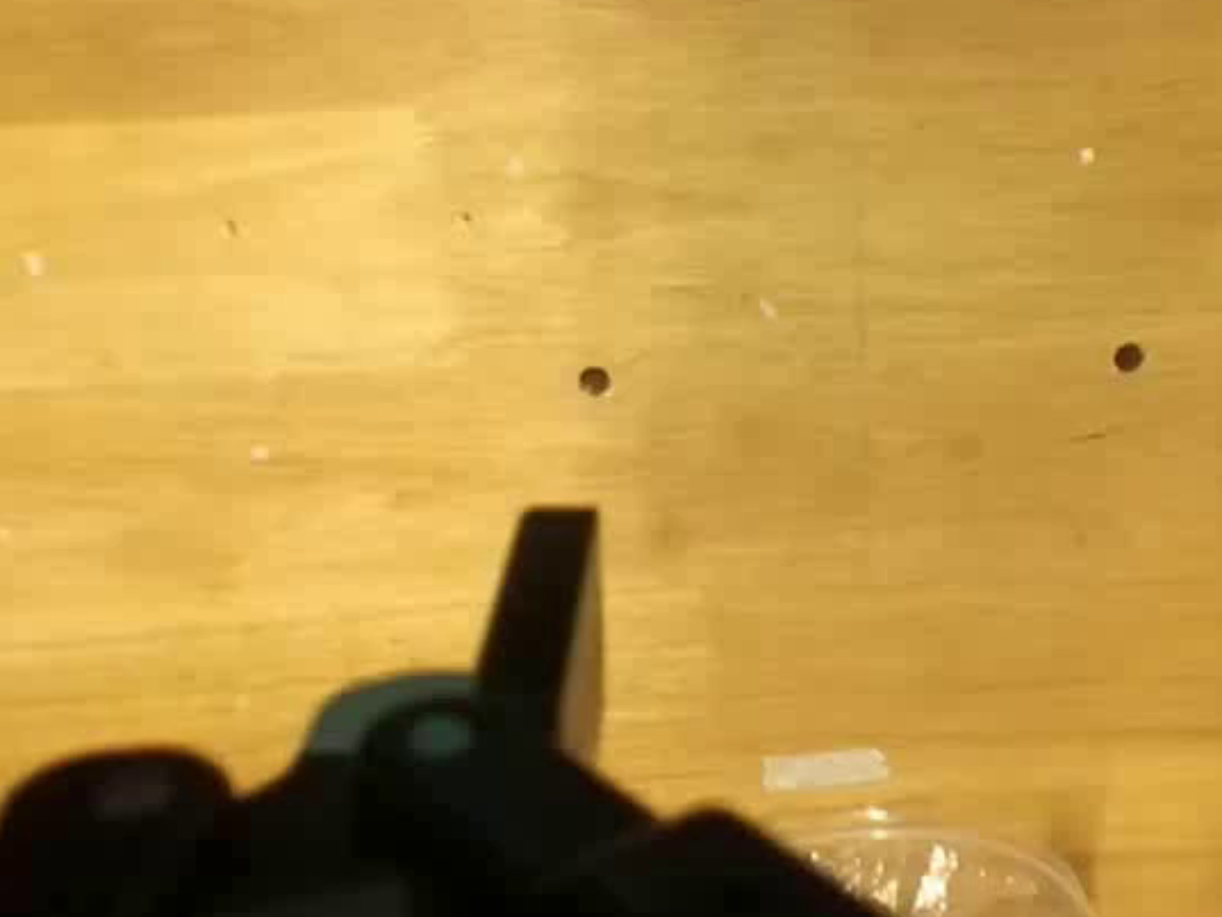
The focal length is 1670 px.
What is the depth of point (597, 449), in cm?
51.1
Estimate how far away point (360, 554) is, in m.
0.52
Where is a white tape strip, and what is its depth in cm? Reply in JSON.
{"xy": [827, 767], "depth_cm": 55.6}
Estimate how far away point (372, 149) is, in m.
0.48
